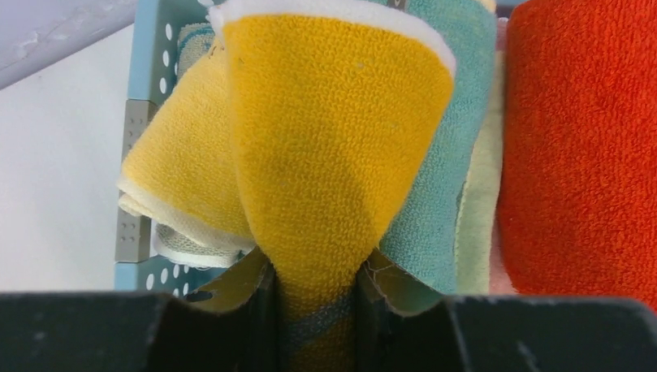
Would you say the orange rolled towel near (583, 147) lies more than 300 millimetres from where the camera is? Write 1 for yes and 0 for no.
0

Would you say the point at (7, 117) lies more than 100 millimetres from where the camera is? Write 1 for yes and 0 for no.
1

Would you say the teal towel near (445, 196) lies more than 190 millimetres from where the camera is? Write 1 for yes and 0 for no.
0

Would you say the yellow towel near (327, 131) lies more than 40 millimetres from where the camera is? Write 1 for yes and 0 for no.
1

